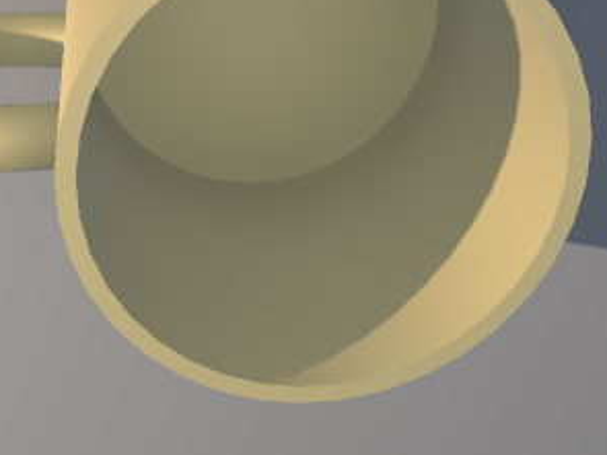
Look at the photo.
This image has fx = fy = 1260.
Which is further into the scene, the mug at x=272, y=114 or point x=503, y=77?
1: the mug at x=272, y=114 2: point x=503, y=77
1
How far off is point x=398, y=373 from whoever took this picture?
1: 19.7 centimeters 2: 28.4 centimeters
1
Compare point x=79, y=217 with point x=42, y=38: which one is closer to the camera?
1: point x=42, y=38 2: point x=79, y=217
2
Taking depth into account, what's the distance between the mug at x=272, y=114 and point x=42, y=38?
1: 5.4 centimeters 2: 9.6 centimeters 3: 3.0 centimeters 4: 17.0 centimeters
1
please estimate depth for point x=558, y=276
1: 29.0 centimeters 2: 17.1 centimeters
1
Give me the direct distance from point x=398, y=373 to point x=503, y=77.
1: 9.6 centimeters 2: 5.2 centimeters 3: 17.4 centimeters 4: 31.7 centimeters
2
